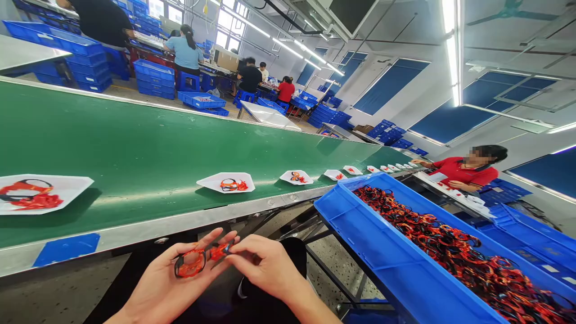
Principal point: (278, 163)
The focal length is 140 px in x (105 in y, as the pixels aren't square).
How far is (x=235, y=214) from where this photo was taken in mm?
315

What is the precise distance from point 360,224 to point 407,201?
1.277 ft

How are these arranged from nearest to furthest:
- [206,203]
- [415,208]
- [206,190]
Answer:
[206,203] → [206,190] → [415,208]

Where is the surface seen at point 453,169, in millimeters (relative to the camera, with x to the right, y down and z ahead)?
(1930, 87, 1551)

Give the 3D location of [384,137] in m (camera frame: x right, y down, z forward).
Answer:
(4.506, -1.463, 6.002)

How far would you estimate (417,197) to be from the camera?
54.5 centimetres

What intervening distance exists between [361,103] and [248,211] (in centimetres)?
912.6

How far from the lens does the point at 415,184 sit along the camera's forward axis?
154.0cm

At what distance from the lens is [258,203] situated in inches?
14.21

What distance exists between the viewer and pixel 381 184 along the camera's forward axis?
61.5 cm

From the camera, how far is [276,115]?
5390 millimetres

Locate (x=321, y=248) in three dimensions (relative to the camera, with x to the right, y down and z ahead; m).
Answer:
(0.324, 0.867, 1.081)

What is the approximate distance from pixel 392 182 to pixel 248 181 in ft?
1.974

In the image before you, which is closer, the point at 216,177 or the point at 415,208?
the point at 216,177

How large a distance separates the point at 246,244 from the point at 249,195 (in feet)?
0.532

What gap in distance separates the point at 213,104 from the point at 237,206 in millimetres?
2637

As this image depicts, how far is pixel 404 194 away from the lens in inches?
22.41

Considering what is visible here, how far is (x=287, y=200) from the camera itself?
405 mm

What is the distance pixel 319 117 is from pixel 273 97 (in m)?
1.874

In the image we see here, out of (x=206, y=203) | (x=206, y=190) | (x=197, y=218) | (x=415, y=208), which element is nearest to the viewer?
(x=197, y=218)

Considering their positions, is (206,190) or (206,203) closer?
(206,203)

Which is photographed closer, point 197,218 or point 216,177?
point 197,218

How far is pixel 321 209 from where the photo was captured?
41.9 cm
